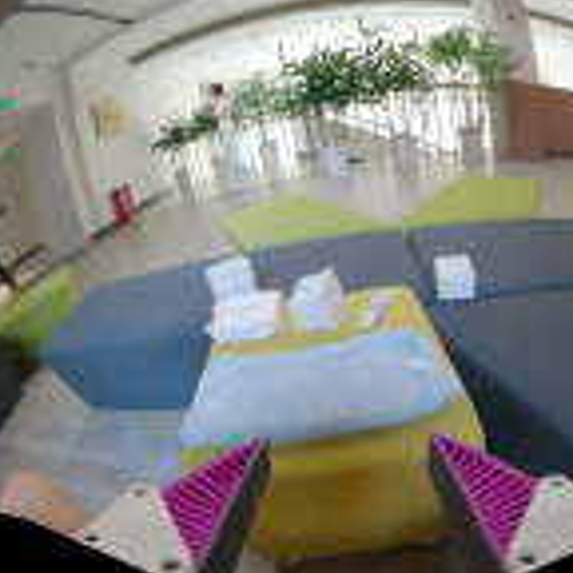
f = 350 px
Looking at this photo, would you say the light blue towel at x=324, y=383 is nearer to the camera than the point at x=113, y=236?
yes

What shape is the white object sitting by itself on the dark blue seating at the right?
Box-shaped, like a cube

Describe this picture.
A gripper with magenta ribbed pads faces a yellow ottoman holding a light blue towel and several small items, with blue and green seating and potted plants in a bright lobby behind it.

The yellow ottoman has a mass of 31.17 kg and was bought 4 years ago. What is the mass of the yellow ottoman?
The yellow ottoman has a mass of 31.17 kg.

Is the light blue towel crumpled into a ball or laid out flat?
The light blue towel is laid out flat.

